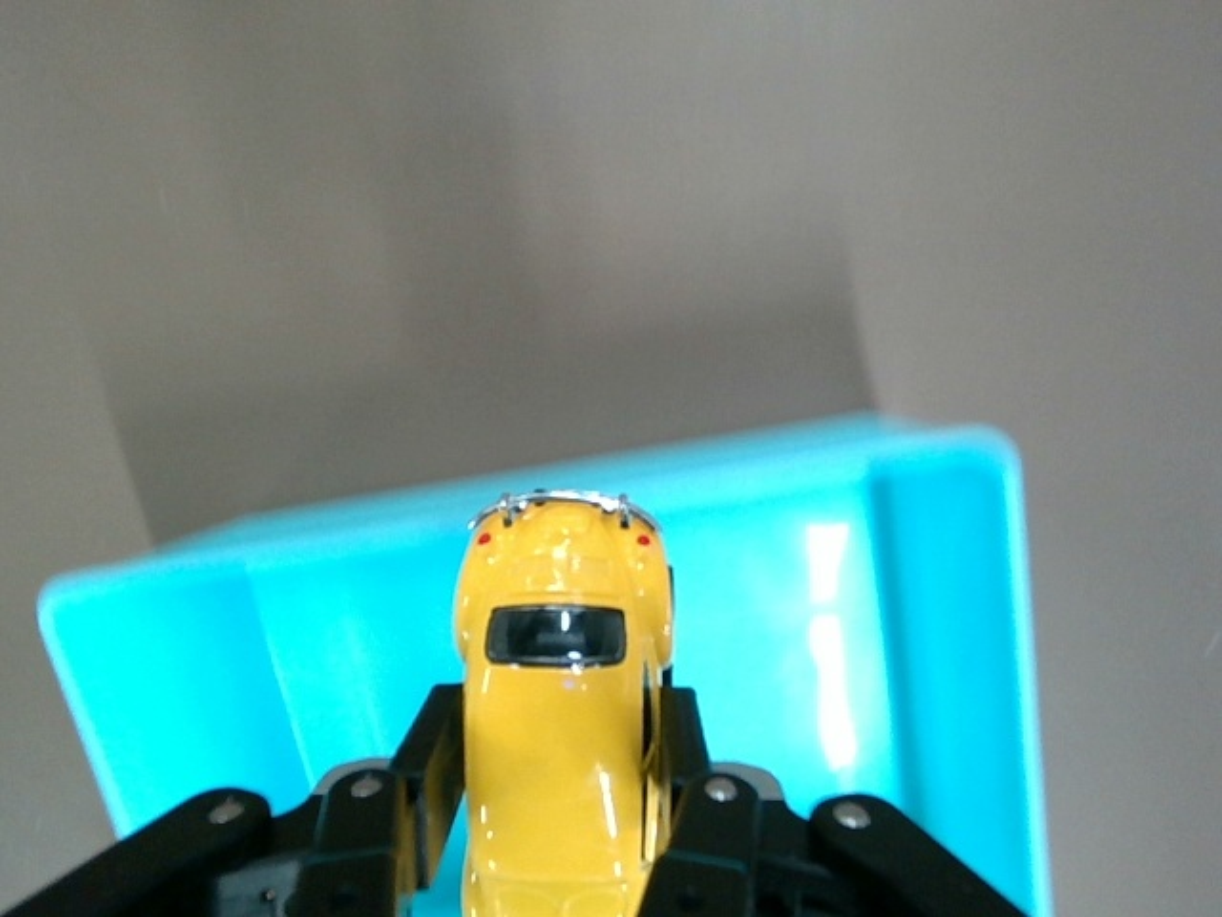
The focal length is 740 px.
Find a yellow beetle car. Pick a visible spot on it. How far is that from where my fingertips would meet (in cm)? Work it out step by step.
Where the fingertips would meet: at (567, 730), depth ≈ 16.4 cm
Yellow beetle car: at (562, 602), depth ≈ 14.0 cm
Ahead = object depth - fingertip depth = 14.0 - 16.4 = -2.4 cm
Right of the fingertips ≈ 0.1 cm
Down from the fingertips ≈ -3.3 cm
Straight-line distance = √(ahead² + right² + down²) = √((-2.4)² + 0.1² + (-3.3)²) = 4.1 cm
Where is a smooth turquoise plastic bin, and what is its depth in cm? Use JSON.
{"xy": [260, 654], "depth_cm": 34.2}
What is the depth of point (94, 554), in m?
0.340
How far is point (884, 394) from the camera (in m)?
0.312
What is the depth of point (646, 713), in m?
0.143
